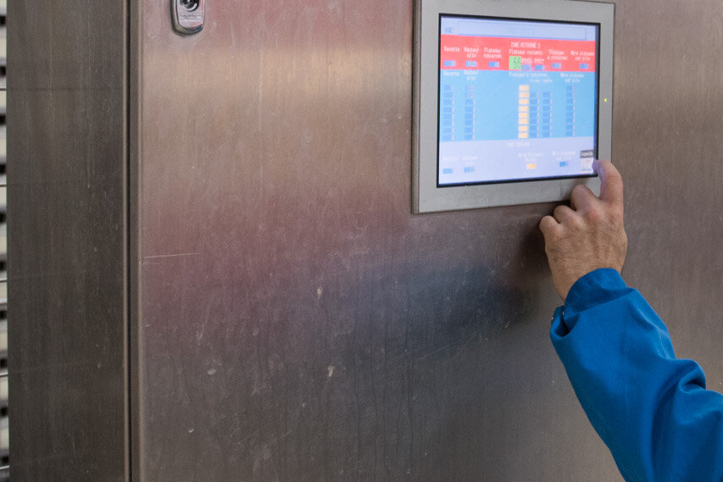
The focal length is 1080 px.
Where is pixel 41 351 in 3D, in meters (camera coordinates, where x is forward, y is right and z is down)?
(1.46, -0.39, 0.13)

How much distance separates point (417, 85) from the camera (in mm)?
1338

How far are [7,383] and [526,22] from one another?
1.03 metres

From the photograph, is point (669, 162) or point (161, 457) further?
point (669, 162)

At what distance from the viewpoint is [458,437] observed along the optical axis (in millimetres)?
1477

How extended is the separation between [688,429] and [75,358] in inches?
27.9

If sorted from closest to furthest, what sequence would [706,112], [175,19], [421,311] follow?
[175,19] → [421,311] → [706,112]

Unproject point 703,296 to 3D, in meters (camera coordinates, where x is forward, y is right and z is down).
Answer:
(1.72, 0.55, 0.09)

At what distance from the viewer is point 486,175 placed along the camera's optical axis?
1.42m

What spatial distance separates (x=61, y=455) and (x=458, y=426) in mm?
481

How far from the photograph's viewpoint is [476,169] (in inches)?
55.4

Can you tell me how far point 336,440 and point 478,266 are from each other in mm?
281

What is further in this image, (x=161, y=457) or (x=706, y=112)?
(x=706, y=112)

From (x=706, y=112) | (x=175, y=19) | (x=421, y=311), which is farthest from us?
(x=706, y=112)

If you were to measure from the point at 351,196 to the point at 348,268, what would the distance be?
0.29 ft

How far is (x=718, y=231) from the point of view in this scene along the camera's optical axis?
171cm

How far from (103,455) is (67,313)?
17cm

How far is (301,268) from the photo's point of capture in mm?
1299

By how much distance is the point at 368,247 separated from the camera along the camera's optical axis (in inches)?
53.0

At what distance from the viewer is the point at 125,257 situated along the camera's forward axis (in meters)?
1.21

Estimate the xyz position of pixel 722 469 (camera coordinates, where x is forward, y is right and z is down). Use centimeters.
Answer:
(116, 39, 25)

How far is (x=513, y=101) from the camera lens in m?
1.43
